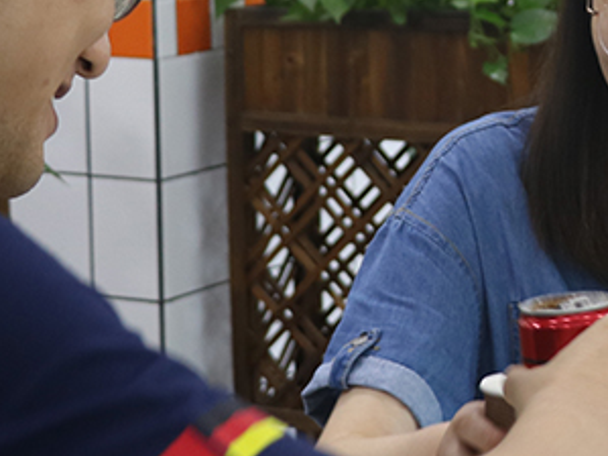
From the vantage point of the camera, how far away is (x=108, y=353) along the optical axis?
0.71 metres

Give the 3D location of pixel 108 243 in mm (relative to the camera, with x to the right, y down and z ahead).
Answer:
(-421, 33, 3595)

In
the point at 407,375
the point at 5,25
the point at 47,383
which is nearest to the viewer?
the point at 47,383

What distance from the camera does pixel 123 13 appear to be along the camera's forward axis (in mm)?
1069

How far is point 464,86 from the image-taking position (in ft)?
10.8

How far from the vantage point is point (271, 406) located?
3.64 m

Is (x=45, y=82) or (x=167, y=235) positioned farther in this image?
(x=167, y=235)

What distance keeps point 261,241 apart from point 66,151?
47cm

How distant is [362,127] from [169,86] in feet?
1.38

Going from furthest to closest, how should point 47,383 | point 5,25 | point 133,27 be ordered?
point 133,27
point 5,25
point 47,383

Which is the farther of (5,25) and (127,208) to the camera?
(127,208)

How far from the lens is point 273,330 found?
3.70 metres

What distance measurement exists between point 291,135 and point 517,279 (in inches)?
71.0

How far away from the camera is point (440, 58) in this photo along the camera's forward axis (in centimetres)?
329

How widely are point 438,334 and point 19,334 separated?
3.36 feet

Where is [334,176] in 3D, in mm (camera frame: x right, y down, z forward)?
(64, -108, 3474)

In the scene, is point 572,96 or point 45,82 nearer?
point 45,82

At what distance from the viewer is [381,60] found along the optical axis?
11.0 feet

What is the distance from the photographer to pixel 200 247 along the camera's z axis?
362cm

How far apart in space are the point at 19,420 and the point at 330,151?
9.32 feet

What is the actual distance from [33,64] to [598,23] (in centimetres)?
89

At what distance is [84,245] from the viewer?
3631 millimetres

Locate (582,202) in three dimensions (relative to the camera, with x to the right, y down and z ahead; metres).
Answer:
(0.28, -0.03, 1.69)
